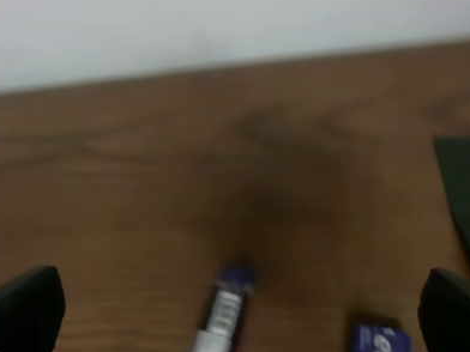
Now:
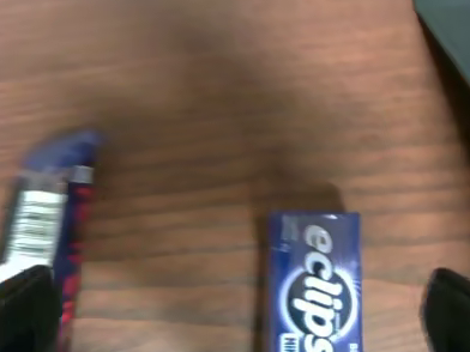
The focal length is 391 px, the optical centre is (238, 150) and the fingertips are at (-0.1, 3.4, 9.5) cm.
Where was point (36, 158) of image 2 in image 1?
[225, 274]
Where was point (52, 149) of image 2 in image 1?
[234, 271]
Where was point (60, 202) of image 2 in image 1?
[238, 301]
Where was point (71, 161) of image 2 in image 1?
[245, 279]
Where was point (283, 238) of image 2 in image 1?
[361, 341]
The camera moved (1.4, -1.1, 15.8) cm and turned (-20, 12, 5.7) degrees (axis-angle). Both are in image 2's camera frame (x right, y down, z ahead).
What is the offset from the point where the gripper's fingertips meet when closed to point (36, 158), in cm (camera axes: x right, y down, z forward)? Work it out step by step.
Match in image 1: (225, 274)
Lens distortion: small
With the camera's turn undone = (225, 274) rotated by (20, -12, -5.7) degrees = (149, 139)
Disparity in x = 149 - 36 = 113 px
Pixels from centre = 149 - 238 = -89 px
Depth = (focal length * move right - pixels from centre * move ahead) / disparity = (391 * 1.4 - (-89) * 15.8) / 113 = (547.4 - (-1406.2)) / 113 = 1953.6 / 113 = 17.3 cm
Right of the camera = (x - centre x) * depth / focal length = (36 - 238) * 17.3 / 391 = -8.9 cm
Down from the camera = (y - centre y) * depth / focal length = (158 - 150) * 17.3 / 391 = 0.4 cm
Offset = (right, down, depth) - fingertips = (-8.9, 0.4, 17.3) - (-0.1, 3.4, 9.5) = (-8.8, -3.0, 7.8) cm
Between the fingers? no
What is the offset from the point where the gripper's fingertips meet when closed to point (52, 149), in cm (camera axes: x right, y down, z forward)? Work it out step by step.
Match in image 1: (234, 271)
Lens distortion: small
With the camera's turn undone = (234, 271) rotated by (20, -12, -5.7) degrees = (157, 136)
Disparity in x = 157 - 52 = 105 px
Pixels from centre = 157 - 238 = -81 px
Depth = (focal length * move right - pixels from centre * move ahead) / disparity = (391 * 1.4 - (-81) * 15.8) / 105 = (547.4 - (-1279.8)) / 105 = 1827.2 / 105 = 17.4 cm
Right of the camera = (x - centre x) * depth / focal length = (52 - 238) * 17.4 / 391 = -8.3 cm
Down from the camera = (y - centre y) * depth / focal length = (149 - 150) * 17.4 / 391 = 0.0 cm
Offset = (right, down, depth) - fingertips = (-8.3, 0.0, 17.4) - (-0.1, 3.4, 9.5) = (-8.2, -3.4, 7.9) cm
Between the fingers? no
